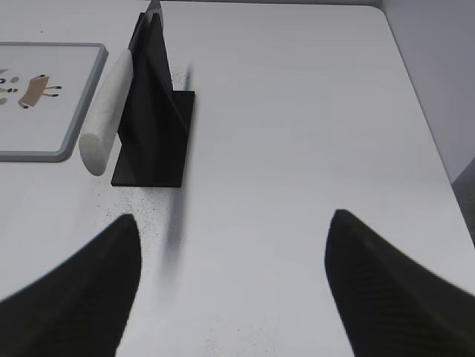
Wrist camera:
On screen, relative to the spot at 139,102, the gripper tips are lower.
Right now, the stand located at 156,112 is 12.3 inches from the gripper tips.
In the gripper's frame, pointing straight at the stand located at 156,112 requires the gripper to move down.
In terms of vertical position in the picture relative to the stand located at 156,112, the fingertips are further down.
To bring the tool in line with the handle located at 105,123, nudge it left.
